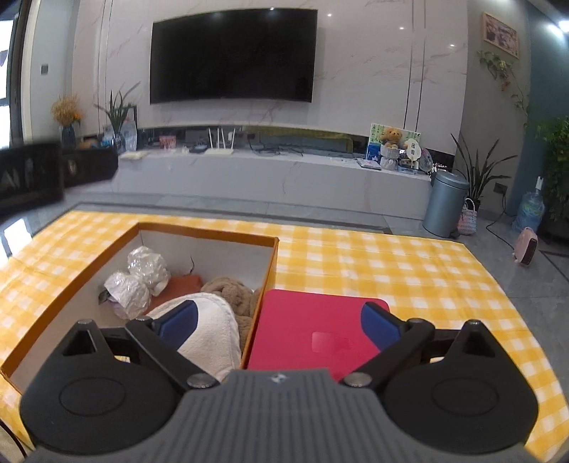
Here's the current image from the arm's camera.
Depth to the point at [470, 178], please. (Unit: m) Answer in a sentence.
=> In camera coordinates, the point at [470, 178] has a depth of 1.60 metres.
Depth to the point at [349, 266], please. (Unit: m) Answer in a sentence.
=> In camera coordinates, the point at [349, 266] has a depth of 0.47 metres.
Depth to the point at [80, 138], please. (Unit: m) Answer in a sentence.
=> In camera coordinates, the point at [80, 138] has a depth of 1.78 metres.
Depth to the point at [369, 292], please. (Unit: m) Answer in a sentence.
=> In camera coordinates, the point at [369, 292] has a depth of 0.40 metres.
Depth to the point at [154, 68], please. (Unit: m) Answer in a sentence.
=> In camera coordinates, the point at [154, 68] has a depth of 1.46 metres.
Depth to the point at [326, 34], please. (Unit: m) Answer in a sentence.
=> In camera coordinates, the point at [326, 34] has a depth of 1.37 metres.
